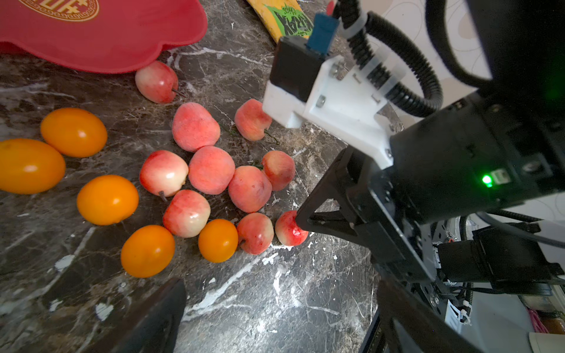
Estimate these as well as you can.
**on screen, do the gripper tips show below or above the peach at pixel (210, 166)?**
The gripper tips appear below the peach at pixel (210, 166) in the picture.

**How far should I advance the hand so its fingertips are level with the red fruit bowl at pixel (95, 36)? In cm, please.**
That'd be 16.4 centimetres.

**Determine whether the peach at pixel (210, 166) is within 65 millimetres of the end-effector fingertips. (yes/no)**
No

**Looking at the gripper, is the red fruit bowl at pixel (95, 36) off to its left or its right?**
Left, as far as I can tell.

